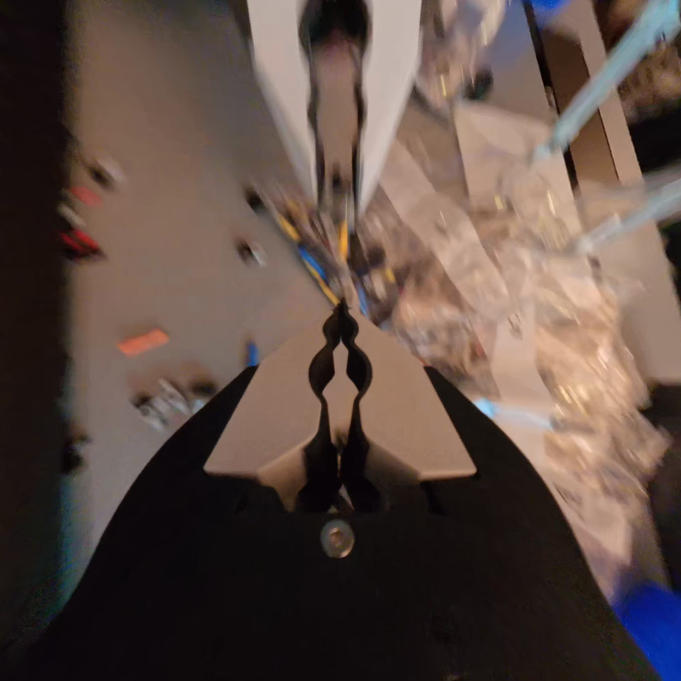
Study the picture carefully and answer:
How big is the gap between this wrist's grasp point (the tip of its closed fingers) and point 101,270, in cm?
15.8

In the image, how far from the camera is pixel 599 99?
276 millimetres

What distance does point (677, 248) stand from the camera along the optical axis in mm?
912

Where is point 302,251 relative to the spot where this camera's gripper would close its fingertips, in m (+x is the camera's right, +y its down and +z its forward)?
(-0.029, -0.052, 0.063)

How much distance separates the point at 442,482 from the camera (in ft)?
0.204

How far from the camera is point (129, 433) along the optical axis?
0.561 feet

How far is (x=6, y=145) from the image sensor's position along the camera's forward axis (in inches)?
6.19

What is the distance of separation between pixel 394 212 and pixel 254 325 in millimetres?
155

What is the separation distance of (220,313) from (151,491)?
157mm

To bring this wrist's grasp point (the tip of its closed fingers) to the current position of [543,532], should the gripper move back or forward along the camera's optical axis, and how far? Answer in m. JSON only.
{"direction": "back", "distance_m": 0.098}

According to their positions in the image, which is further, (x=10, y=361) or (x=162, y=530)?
(x=10, y=361)

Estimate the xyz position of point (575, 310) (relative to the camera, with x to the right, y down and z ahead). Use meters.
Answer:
(0.222, -0.028, 0.270)

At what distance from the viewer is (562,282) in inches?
10.21

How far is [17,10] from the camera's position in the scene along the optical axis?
0.174 meters

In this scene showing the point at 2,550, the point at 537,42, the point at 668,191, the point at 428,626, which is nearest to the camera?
the point at 428,626

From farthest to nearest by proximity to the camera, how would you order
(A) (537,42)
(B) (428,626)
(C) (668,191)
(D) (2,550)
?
(A) (537,42)
(C) (668,191)
(D) (2,550)
(B) (428,626)

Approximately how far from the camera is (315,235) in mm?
223

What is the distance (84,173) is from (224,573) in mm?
256

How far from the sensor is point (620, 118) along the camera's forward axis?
44.1 cm

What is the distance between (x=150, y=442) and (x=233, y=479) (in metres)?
0.148

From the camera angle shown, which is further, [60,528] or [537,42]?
[537,42]

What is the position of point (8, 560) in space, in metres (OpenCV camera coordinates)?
(-0.150, 0.099, 0.129)

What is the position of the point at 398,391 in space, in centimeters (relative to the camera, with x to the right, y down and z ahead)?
(1.7, 1.5, 8.5)

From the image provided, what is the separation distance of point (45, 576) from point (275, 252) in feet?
0.721

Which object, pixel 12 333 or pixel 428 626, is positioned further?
pixel 12 333

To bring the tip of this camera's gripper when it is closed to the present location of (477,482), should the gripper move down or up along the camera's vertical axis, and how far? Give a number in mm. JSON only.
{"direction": "down", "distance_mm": 46}

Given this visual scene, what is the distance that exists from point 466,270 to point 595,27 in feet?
2.020
